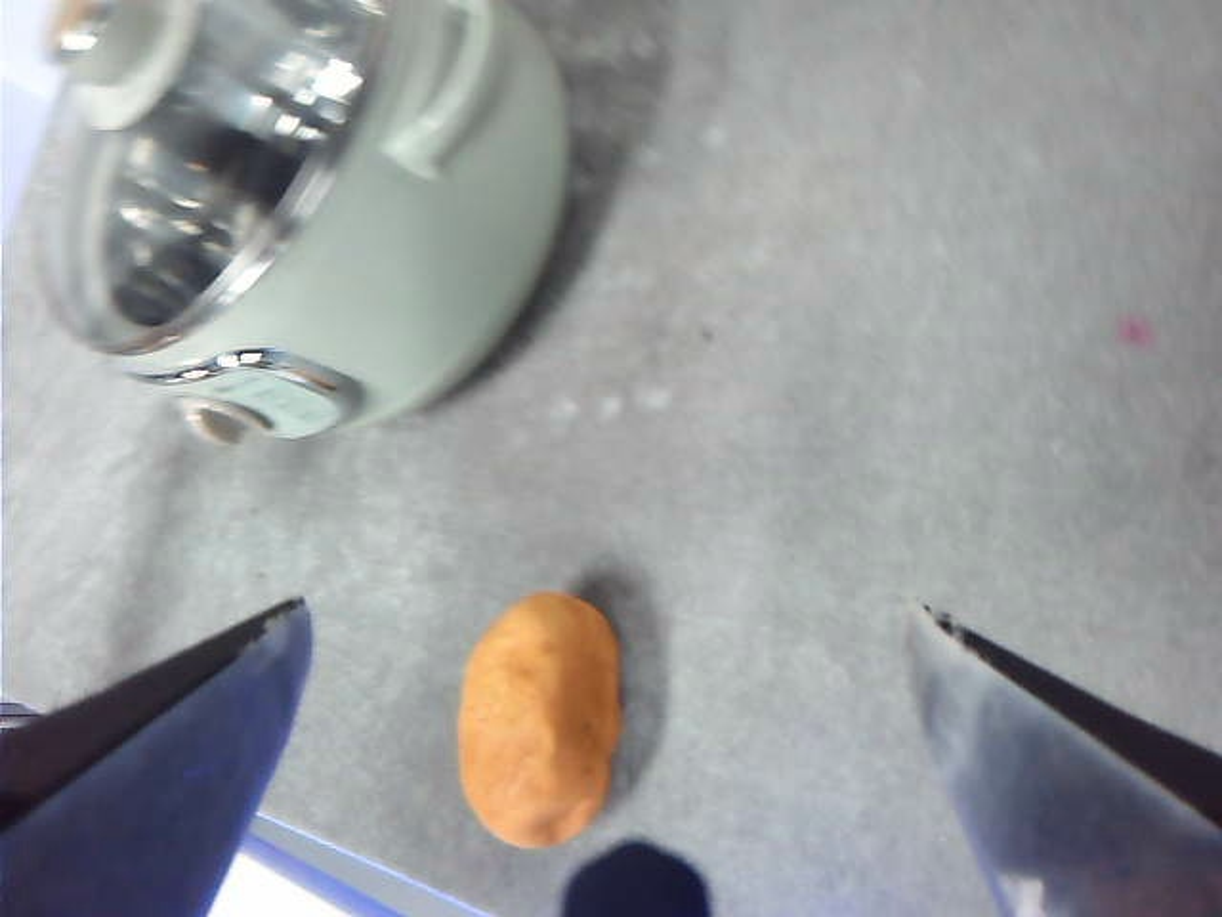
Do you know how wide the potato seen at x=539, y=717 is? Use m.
0.065 m
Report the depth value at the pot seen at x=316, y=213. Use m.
0.327 m
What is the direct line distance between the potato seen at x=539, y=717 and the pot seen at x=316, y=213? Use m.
0.206 m
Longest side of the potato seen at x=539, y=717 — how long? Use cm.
9.3 cm
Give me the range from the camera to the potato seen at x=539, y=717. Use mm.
315 mm
